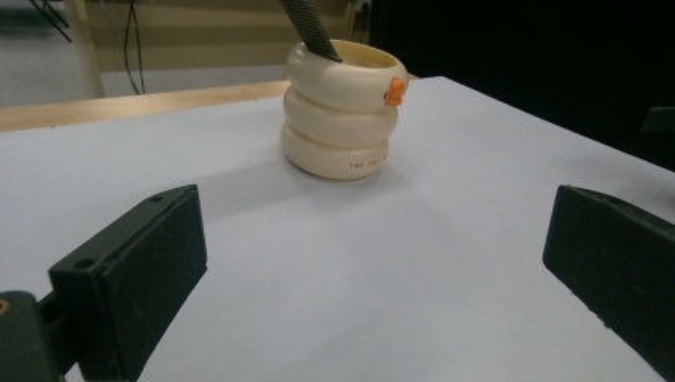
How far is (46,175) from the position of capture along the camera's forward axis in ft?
0.837

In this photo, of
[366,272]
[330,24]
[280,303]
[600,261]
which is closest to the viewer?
[600,261]

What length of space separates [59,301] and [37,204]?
236 mm

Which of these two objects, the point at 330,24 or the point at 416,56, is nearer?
the point at 416,56

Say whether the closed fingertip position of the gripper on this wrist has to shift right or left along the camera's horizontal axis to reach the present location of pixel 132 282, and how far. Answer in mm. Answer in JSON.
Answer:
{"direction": "left", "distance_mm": 47}

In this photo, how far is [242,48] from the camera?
1.545m

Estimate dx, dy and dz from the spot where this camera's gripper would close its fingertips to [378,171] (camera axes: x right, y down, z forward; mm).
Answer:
(30, -27, 226)

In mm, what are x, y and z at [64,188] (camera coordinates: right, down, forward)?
(-197, -2, 248)

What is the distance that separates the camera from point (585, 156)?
0.447 m

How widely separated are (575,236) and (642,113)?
3.952 ft

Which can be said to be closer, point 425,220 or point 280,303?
point 280,303

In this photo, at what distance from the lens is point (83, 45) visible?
128.3cm

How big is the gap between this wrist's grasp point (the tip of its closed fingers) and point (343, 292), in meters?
0.115

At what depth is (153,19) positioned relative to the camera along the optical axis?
128.4 cm

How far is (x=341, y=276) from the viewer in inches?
8.82

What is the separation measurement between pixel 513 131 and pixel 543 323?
33.0 centimetres

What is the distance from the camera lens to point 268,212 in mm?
263

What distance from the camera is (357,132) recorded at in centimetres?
27.7

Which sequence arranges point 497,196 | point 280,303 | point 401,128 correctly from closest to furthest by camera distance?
point 280,303, point 497,196, point 401,128

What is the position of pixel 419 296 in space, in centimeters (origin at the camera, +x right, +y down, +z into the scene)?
(5.3, 6.8, 22.1)

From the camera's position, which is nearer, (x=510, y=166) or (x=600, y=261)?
(x=600, y=261)

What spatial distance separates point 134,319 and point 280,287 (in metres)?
0.150

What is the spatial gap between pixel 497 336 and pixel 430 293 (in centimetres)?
4.5

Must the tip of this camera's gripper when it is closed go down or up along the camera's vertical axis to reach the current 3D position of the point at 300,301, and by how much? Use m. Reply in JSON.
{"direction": "down", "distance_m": 0.058}

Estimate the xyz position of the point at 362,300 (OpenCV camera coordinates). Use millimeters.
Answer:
(15, 67, 212)

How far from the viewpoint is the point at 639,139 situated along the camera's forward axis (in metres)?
0.980

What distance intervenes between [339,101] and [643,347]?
22.3cm
